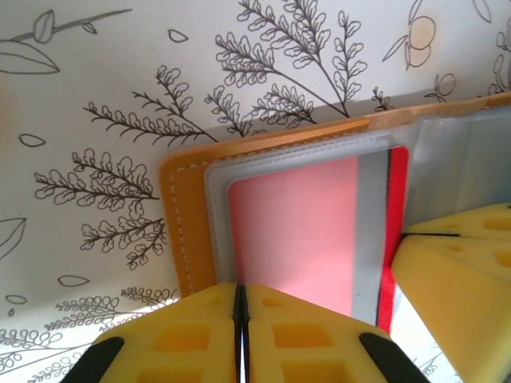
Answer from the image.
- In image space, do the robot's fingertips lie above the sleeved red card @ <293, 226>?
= no
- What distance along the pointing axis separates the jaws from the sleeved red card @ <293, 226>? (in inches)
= 0.4
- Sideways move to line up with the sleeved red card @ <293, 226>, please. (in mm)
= 14 to the right
